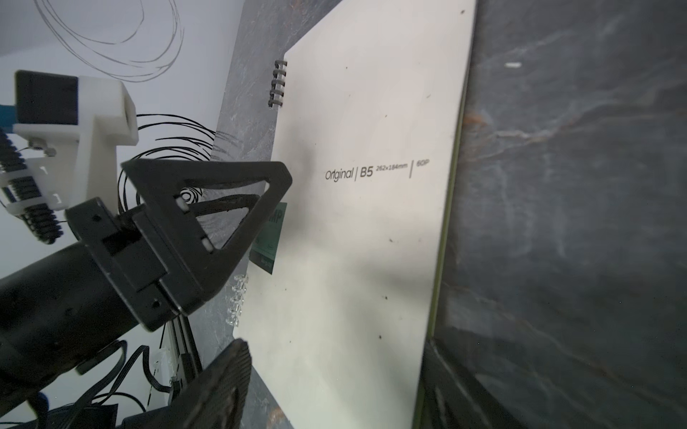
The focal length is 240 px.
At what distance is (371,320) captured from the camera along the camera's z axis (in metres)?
0.117

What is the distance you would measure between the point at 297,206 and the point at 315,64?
11.0cm

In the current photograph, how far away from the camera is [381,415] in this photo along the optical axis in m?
0.105

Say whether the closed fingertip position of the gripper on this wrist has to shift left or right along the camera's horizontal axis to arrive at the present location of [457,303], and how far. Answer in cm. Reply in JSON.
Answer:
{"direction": "right", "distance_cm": 4.6}

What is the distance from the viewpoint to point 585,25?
77 mm

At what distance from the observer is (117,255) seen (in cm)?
11.0

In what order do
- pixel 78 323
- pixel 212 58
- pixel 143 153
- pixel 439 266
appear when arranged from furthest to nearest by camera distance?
pixel 212 58
pixel 143 153
pixel 78 323
pixel 439 266

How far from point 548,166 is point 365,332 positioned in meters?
0.097

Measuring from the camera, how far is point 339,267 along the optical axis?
0.137 m

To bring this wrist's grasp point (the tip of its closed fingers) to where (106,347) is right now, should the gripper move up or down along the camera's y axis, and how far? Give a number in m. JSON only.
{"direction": "down", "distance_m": 0.021}

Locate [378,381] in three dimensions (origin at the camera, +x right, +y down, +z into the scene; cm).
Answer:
(1.9, 7.1, 10.9)

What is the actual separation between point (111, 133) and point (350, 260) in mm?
165

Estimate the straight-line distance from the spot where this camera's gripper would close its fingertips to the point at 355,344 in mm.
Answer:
30

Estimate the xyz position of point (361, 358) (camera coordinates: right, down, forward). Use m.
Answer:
(0.013, 0.066, 0.118)

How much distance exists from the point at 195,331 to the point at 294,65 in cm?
36.2

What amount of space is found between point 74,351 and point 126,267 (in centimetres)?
5.7

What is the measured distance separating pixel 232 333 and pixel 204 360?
0.103 metres

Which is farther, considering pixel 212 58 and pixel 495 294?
pixel 212 58

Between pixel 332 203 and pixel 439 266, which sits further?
pixel 332 203

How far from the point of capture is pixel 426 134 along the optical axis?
0.358 feet

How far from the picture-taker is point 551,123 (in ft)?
0.260

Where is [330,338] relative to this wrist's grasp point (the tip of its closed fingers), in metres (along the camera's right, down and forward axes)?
(-0.004, 0.015, 0.040)

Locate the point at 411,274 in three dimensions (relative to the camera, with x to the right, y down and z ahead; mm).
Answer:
(33, 25, 105)

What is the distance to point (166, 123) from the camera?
47.8 centimetres

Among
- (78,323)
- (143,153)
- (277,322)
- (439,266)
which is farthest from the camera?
(143,153)

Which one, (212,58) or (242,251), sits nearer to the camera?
(242,251)

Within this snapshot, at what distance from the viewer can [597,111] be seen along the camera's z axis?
2.82 inches
